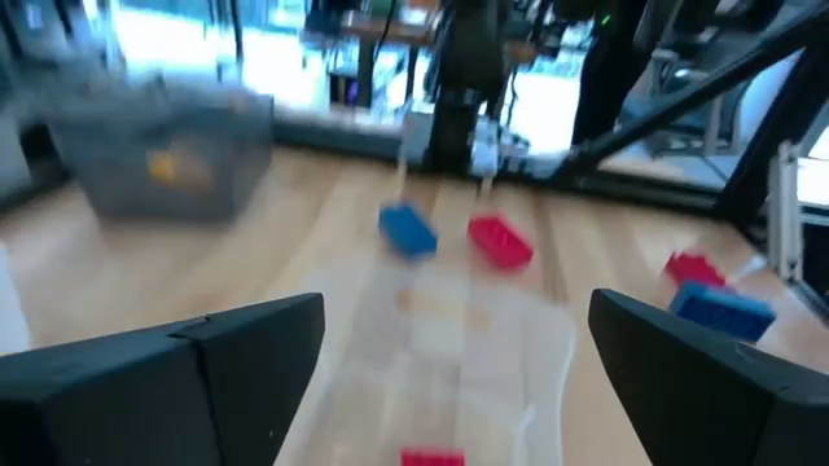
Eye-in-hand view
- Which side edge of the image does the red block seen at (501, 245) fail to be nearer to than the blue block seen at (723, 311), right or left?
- Right.
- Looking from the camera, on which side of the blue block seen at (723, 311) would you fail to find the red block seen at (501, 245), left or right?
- Right.
